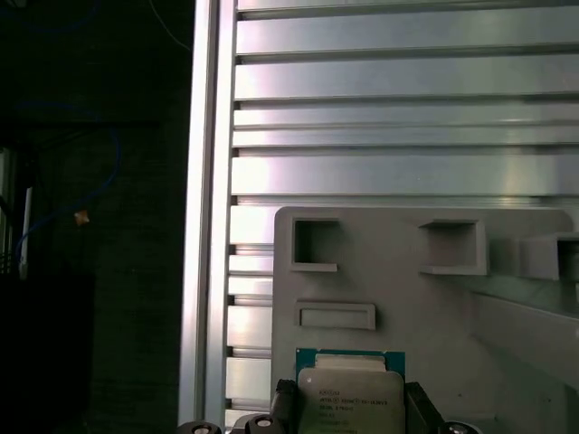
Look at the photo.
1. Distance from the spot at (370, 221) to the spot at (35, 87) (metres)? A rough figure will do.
approx. 1.42 metres
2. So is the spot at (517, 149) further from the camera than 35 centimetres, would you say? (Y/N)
N
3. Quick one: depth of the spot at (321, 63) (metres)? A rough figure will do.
approx. 0.29 metres
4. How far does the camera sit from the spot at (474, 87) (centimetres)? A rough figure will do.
approx. 28 centimetres
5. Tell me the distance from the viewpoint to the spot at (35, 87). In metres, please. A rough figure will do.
approx. 1.23 metres
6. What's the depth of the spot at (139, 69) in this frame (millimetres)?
approx. 1194 millimetres
